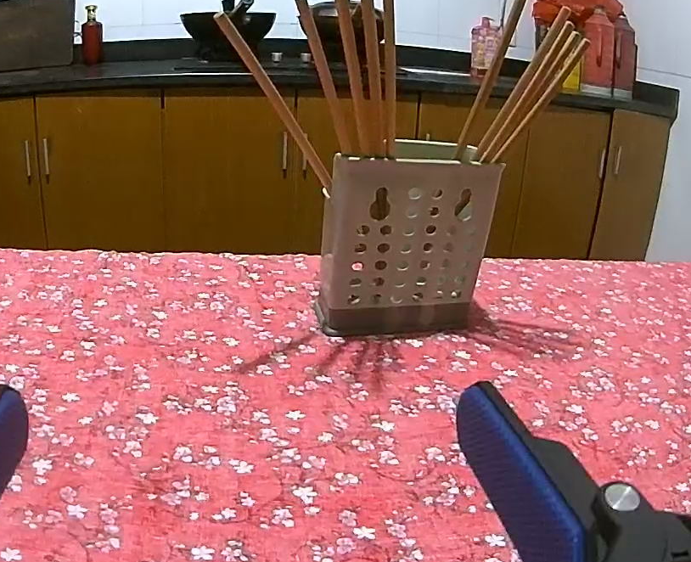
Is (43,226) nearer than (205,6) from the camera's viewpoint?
Yes

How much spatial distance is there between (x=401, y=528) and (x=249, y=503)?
0.080m

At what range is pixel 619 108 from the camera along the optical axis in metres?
1.698

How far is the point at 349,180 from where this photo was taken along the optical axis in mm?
358

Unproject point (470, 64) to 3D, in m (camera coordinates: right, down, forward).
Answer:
(0.564, -0.897, 2.052)

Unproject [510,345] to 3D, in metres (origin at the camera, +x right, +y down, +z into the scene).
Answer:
(0.141, 0.055, 0.425)

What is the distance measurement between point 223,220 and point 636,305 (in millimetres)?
1242

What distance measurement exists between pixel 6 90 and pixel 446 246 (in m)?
1.398

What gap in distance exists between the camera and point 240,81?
1.367 m

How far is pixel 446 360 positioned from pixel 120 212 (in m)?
1.304

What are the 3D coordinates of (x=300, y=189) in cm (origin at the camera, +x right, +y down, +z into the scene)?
(-13.1, -27.3, 154.5)

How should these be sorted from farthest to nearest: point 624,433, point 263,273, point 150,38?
point 150,38 → point 263,273 → point 624,433

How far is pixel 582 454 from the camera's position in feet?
1.001

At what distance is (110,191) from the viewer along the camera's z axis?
140.1 centimetres

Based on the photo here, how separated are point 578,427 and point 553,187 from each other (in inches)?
63.11

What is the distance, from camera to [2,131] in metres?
1.235

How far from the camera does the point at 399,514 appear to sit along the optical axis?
257 millimetres

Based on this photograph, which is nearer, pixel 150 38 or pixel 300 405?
pixel 300 405

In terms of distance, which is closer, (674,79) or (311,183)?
(311,183)

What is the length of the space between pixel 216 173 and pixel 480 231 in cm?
118.8

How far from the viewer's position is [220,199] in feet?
4.910

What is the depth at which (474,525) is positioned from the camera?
0.252 metres

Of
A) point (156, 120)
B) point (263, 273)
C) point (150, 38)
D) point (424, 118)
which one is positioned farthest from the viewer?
point (150, 38)
